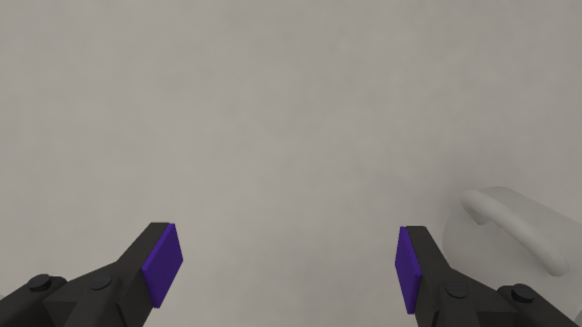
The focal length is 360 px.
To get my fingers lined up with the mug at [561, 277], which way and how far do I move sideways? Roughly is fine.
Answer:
Approximately 12 cm to the right.
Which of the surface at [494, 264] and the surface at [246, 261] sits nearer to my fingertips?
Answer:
The surface at [246, 261] is the closer one.
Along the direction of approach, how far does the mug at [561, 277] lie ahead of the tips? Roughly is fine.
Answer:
4 cm in the pointing direction.
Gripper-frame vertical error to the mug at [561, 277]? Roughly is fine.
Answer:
5 cm down.
